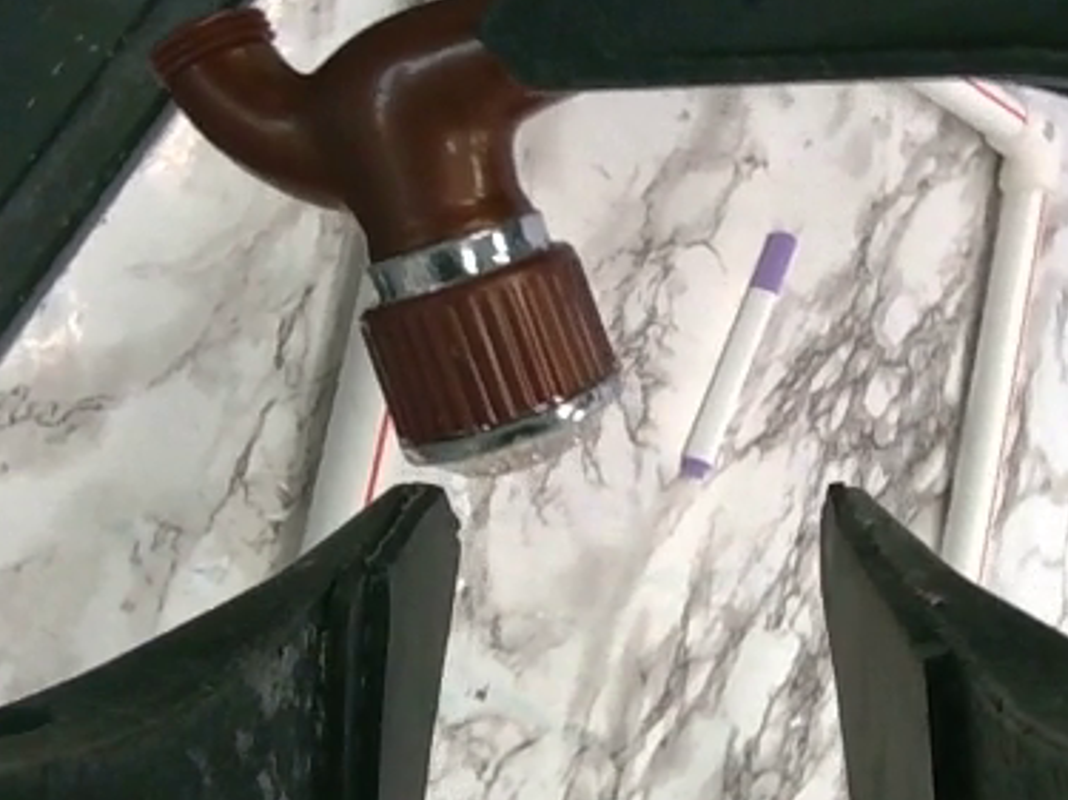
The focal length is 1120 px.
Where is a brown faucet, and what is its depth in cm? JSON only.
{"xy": [488, 345], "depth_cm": 15.8}
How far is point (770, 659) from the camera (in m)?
0.548
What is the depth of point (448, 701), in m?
0.425
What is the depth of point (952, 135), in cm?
62.5
